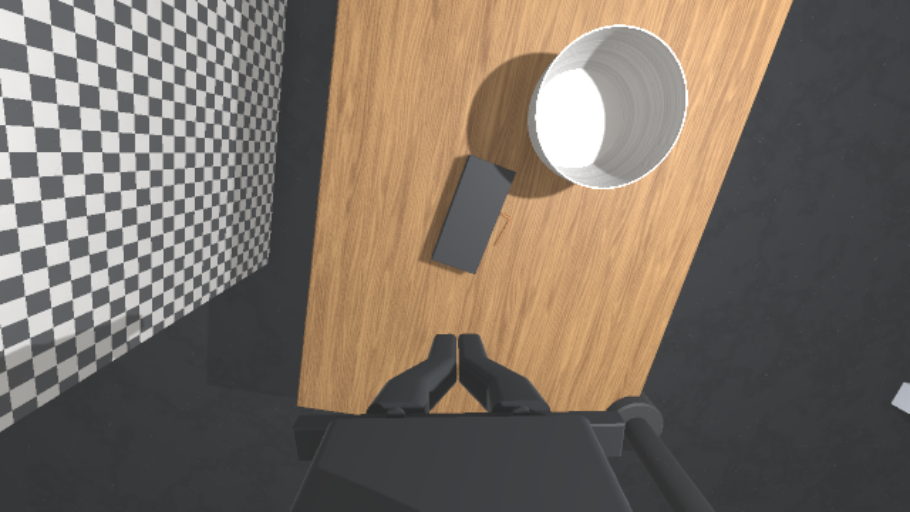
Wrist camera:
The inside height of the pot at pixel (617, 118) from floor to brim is 10 centimeters.
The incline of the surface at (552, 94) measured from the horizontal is 0°.
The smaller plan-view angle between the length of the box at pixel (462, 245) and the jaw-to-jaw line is 69°.
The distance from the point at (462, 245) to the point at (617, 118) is 25 centimeters.
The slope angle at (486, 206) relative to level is 0°.
